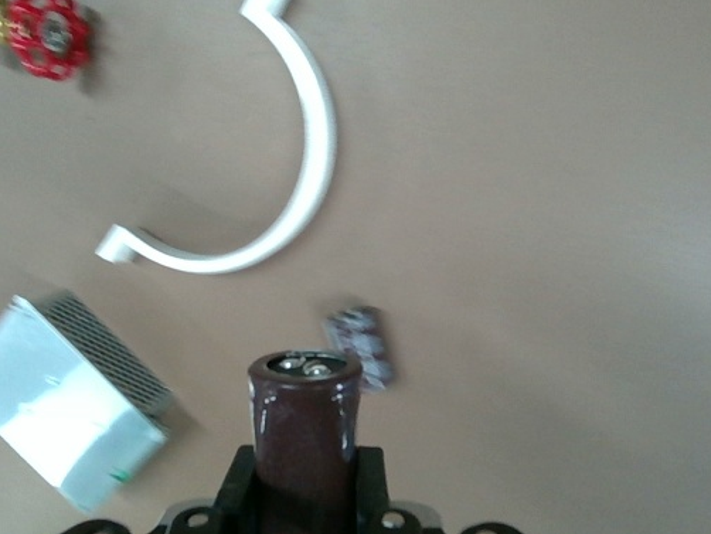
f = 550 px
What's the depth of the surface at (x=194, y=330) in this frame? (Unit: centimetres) 37.2 centimetres.
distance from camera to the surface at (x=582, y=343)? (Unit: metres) Around 0.329 metres.
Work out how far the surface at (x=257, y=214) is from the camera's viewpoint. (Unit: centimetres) Estimated at 34.8 centimetres.
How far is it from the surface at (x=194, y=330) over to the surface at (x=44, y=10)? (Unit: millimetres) Close to 208 millimetres.
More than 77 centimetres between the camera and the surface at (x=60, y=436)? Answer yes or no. No.
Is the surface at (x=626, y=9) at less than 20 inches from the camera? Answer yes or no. Yes.
